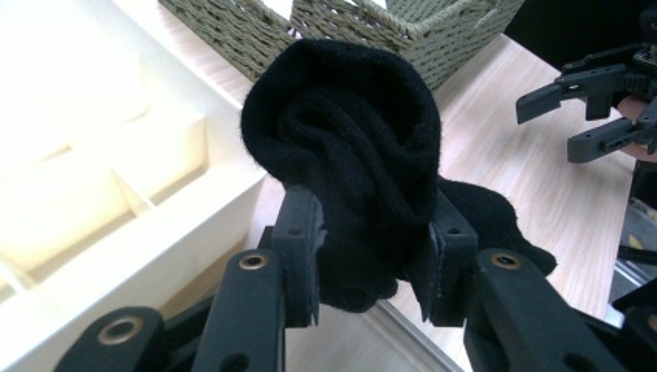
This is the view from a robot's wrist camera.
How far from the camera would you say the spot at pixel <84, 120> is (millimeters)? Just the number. 212
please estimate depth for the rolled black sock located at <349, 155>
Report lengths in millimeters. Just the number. 82
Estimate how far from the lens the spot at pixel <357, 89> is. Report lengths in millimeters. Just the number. 84
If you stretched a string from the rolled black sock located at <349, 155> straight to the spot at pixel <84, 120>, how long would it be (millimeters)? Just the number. 209
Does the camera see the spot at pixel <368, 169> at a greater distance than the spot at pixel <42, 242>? nope
